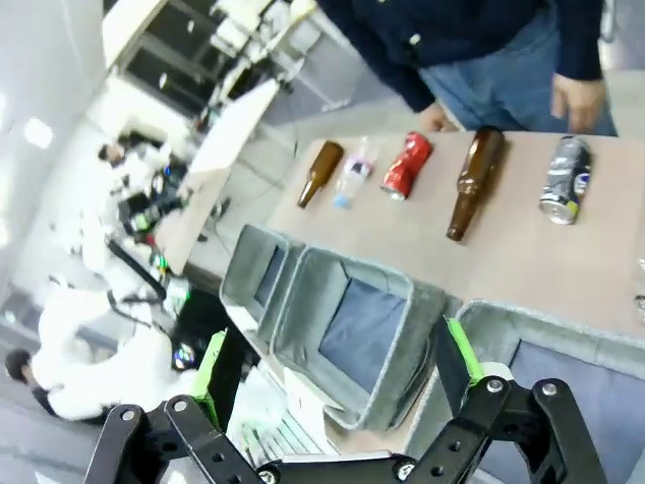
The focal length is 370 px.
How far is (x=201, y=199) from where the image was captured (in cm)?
210.8

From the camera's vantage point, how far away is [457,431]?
0.08m

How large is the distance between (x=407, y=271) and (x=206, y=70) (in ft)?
18.28

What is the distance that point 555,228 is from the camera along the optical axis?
1.400 feet

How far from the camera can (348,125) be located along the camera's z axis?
302.7cm

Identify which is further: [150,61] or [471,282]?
[150,61]

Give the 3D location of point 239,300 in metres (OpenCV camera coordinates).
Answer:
(-0.222, 0.156, 0.968)

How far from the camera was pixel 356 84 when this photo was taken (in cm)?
325.2

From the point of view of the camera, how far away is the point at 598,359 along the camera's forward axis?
0.30 metres

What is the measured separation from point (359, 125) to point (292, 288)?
2.44 m

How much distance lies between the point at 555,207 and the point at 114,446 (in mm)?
489

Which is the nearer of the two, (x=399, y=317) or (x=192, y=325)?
(x=399, y=317)

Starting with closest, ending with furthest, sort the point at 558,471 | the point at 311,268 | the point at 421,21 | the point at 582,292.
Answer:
the point at 558,471 < the point at 582,292 < the point at 421,21 < the point at 311,268

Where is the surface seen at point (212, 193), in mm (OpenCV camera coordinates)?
(-618, -272, 2008)

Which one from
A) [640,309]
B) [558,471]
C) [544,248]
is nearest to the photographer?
[558,471]

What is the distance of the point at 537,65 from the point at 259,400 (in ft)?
3.33

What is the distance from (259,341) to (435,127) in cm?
60.5

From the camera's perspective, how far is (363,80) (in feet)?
10.39

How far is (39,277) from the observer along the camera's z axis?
460.7 cm

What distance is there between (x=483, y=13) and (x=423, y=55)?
0.15 m

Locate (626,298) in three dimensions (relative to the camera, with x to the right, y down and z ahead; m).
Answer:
(0.343, 0.062, 0.315)

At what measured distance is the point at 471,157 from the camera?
0.55 meters

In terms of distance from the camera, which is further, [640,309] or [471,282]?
[471,282]
